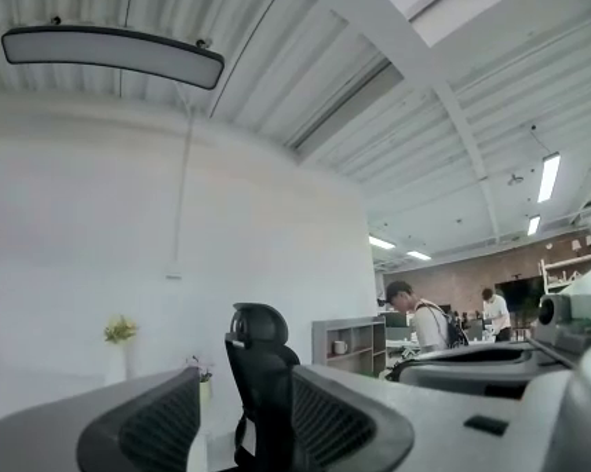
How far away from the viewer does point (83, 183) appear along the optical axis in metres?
0.774

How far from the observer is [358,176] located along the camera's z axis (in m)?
2.530

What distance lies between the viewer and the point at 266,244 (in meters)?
1.440

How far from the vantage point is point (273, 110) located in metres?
1.618

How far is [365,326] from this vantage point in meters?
1.728

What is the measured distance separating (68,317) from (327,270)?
178.4 cm

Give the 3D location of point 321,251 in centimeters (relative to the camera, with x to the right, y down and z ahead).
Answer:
(22.5, 12.7, 179.8)

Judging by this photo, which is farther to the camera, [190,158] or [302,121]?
[302,121]

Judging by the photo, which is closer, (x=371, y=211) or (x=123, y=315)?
(x=123, y=315)

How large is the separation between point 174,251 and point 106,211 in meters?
0.440

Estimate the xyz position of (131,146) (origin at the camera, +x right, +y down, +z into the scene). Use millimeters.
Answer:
(-981, -611, 1020)

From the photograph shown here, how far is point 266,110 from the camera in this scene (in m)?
1.609

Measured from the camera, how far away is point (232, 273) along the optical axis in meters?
1.195

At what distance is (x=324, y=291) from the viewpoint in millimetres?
1671

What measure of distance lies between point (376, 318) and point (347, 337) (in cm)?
42.8

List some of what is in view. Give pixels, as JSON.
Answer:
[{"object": "black office chair", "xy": [263, 388]}]

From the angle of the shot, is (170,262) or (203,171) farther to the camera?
(203,171)

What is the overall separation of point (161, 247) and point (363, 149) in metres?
2.018
